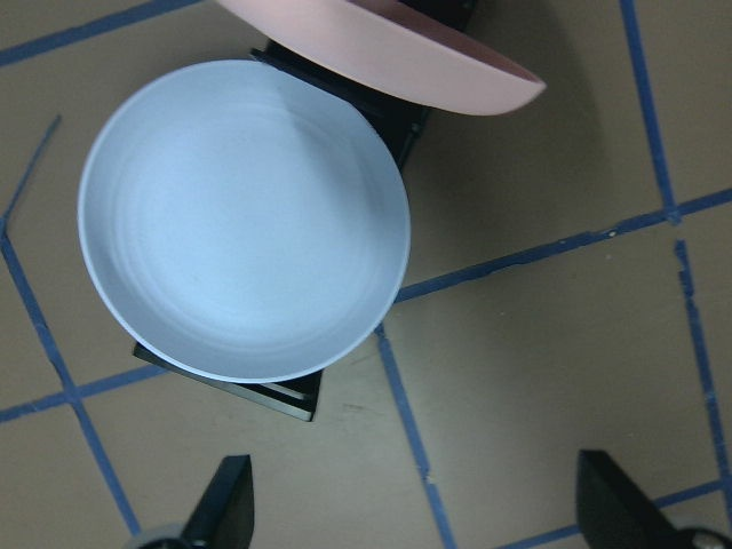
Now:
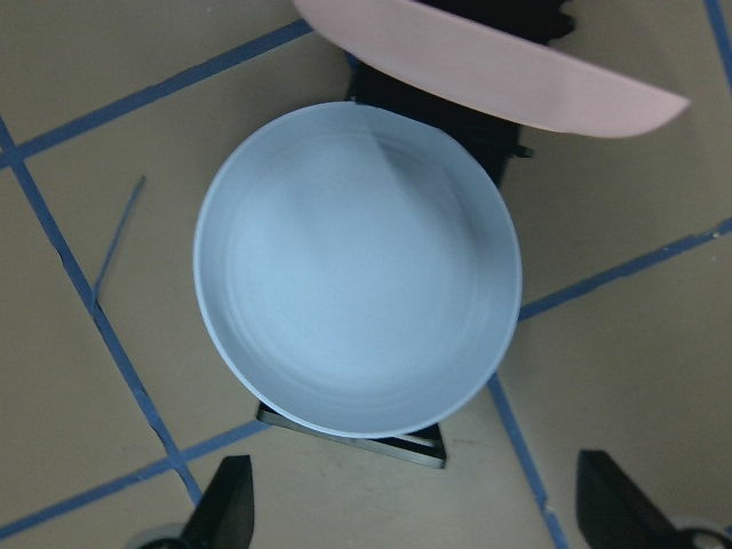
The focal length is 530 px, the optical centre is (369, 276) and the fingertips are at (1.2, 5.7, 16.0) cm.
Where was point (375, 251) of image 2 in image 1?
[274, 210]
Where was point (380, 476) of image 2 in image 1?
[269, 431]
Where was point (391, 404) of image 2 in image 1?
[271, 356]
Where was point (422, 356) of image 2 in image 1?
[310, 315]
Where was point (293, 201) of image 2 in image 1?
[195, 153]
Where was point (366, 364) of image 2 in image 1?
[249, 315]
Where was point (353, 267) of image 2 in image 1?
[250, 223]
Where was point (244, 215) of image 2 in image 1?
[144, 160]
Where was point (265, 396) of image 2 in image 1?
[142, 336]
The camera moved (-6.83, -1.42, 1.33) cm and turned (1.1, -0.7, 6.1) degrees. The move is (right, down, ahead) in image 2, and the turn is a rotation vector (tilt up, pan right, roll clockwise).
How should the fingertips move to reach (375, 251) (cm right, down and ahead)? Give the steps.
Same point in image 1: (274, 210)
Lens distortion: small
Corrected for the turn = (274, 210) rotated by (-1.1, 0.7, -6.1) degrees = (275, 230)
Shift in x = 275 − 375 = -100 px
Pixels from centre = 275 − 369 = -94 px
Depth = (focal length × move right − pixels from centre × move ahead) ÷ shift = (530 × (-6.83) − (-94) × 1.33) ÷ (-100) = (-3619.9 − (-125.02)) ÷ (-100) = -3494.88 ÷ (-100) = 34.9 cm
Right of the camera = (x − centre x) × depth ÷ focal length = (375 − 369) × 34.9 ÷ 530 = 0.4 cm
Down from the camera = (y − centre y) × depth ÷ focal length = (251 − 276) × 34.9 ÷ 530 = -1.6 cm
From the fingertips = (right, down, depth) − fingertips = (0.4, -1.6, 34.9) − (1.2, 5.7, 16.0) = (-0.8, -7.3, 18.9) cm
Is that point where the fingertips would close? no
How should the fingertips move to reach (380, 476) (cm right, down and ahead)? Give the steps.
Same point in image 1: (269, 431)
Lens distortion: small
Corrected for the turn = (269, 431) rotated by (-1.1, 0.7, -6.1) degrees = (293, 451)
Shift in x = 293 − 380 = -87 px
Pixels from centre = 293 − 369 = -76 px
Depth = (focal length × move right − pixels from centre × move ahead) ÷ shift = (530 × (-6.83) − (-76) × 1.33) ÷ (-87) = (-3619.9 − (-101.08)) ÷ (-87) = -3518.82 ÷ (-87) = 40.4 cm
Right of the camera = (x − centre x) × depth ÷ focal length = (380 − 369) × 40.4 ÷ 530 = 0.8 cm
Down from the camera = (y − centre y) × depth ÷ focal length = (476 − 276) × 40.4 ÷ 530 = 15.2 cm
From the fingertips = (right, down, depth) − fingertips = (0.8, 15.2, 40.4) − (1.2, 5.7, 16.0) = (-0.4, 9.5, 24.4) cm
Is that point where the fingertips would close? no
